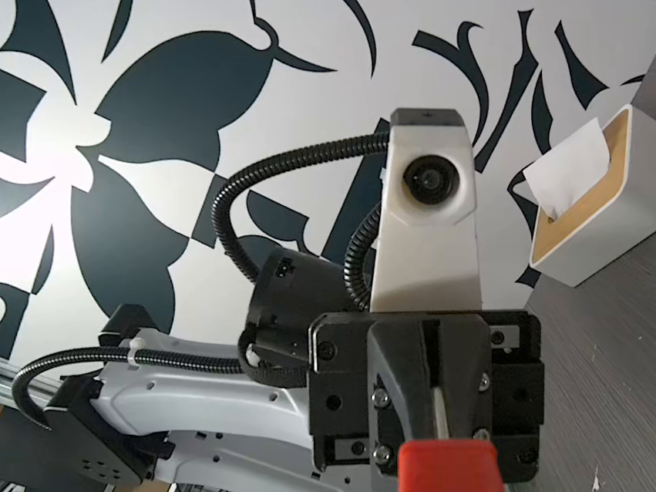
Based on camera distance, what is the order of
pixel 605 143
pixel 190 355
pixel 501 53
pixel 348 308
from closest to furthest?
1. pixel 348 308
2. pixel 190 355
3. pixel 605 143
4. pixel 501 53

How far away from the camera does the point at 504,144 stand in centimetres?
71.8

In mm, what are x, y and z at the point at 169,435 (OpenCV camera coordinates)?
(-122, 147, 468)

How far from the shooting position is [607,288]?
19.62 inches

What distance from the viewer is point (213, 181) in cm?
77.6

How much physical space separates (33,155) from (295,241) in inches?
13.36

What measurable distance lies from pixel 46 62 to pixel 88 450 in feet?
1.655

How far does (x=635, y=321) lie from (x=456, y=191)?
349 mm

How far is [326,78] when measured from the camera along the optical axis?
0.725 meters

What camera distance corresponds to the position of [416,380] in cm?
17.4

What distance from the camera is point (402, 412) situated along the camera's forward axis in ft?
0.555

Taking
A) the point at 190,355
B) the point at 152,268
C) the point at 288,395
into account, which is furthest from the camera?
the point at 152,268

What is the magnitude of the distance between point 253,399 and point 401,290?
19.9 cm

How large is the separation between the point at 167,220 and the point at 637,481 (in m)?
0.662

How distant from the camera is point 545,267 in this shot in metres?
0.564

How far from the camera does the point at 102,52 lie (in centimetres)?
74.9

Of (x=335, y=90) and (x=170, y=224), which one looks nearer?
(x=335, y=90)

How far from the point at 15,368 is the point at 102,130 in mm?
357

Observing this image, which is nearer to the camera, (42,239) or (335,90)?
(335,90)

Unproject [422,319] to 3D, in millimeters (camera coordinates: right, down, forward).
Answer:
(38, 28, 204)

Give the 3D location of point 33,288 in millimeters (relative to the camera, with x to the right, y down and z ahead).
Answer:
(-387, 57, 843)

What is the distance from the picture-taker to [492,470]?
9.0 cm

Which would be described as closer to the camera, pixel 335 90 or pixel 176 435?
pixel 176 435
